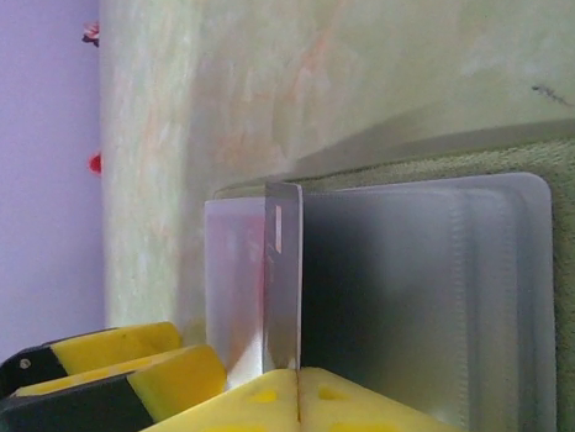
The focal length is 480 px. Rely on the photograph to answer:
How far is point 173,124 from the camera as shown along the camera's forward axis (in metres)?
0.268

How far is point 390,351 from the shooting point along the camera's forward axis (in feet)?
0.343

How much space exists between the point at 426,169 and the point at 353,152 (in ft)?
0.085

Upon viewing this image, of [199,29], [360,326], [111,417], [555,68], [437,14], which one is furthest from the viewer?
[199,29]

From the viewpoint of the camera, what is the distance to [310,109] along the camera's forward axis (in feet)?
0.449

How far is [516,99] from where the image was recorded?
0.257 ft

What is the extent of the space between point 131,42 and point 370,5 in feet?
1.036

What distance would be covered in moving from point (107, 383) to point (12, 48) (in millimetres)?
604

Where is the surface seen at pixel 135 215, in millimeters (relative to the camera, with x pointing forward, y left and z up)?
(372, 118, 1)

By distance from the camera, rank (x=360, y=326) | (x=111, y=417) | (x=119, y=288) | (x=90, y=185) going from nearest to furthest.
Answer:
1. (x=360, y=326)
2. (x=111, y=417)
3. (x=119, y=288)
4. (x=90, y=185)

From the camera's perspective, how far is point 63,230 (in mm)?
613

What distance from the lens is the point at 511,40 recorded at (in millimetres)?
79

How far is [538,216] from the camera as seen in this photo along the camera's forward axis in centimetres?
7.5

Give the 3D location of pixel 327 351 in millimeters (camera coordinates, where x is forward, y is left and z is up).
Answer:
(126, -10, -35)

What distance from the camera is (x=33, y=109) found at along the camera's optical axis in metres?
0.604

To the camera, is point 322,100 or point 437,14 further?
point 322,100

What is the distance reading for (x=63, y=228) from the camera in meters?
0.613

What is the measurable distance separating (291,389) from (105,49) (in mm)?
513

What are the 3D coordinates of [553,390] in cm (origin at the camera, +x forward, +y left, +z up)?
(7.3, -4.1, -2.7)

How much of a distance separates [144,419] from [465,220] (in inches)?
4.19

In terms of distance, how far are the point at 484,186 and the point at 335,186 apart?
4.8cm

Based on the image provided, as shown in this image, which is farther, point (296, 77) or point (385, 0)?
point (296, 77)

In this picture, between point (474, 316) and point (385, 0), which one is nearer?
point (474, 316)
